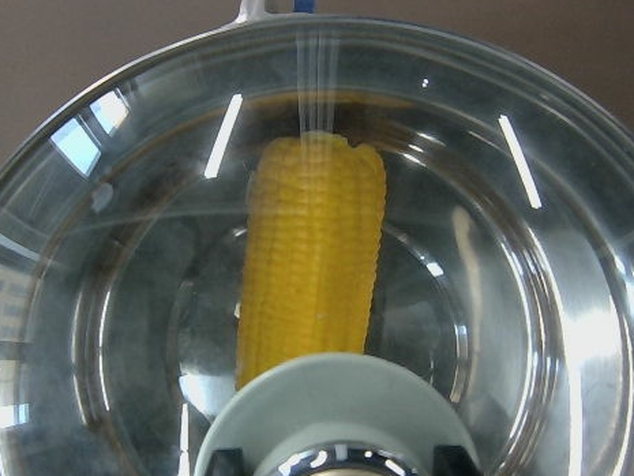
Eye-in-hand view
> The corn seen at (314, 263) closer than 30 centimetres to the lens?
yes
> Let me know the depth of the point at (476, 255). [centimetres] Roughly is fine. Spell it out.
twenty-eight centimetres
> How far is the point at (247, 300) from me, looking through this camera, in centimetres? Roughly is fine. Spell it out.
twenty-four centimetres
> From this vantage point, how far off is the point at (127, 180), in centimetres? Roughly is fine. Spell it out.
twenty-two centimetres
